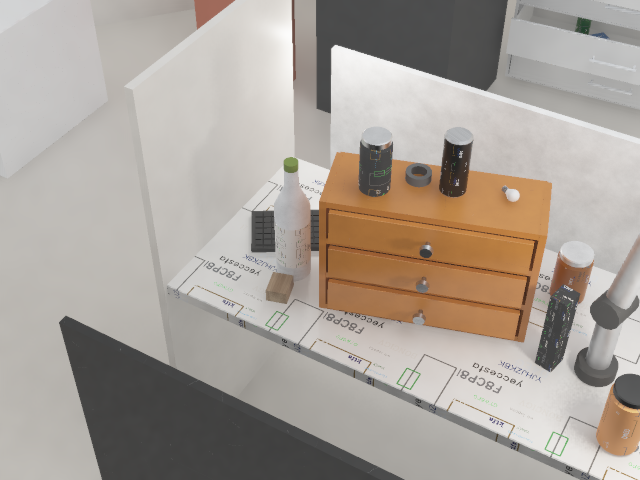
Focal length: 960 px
1. At what distance from the camera does the jar at (573, 268) appear (meters)?
1.96 m
2. What depth would a depth sensor at the camera report for the bottle at (292, 225) (meters)?
1.98 m
3. Give the depth of the surface at (129, 6) relative to the camera. Give it in meters.
4.08 m
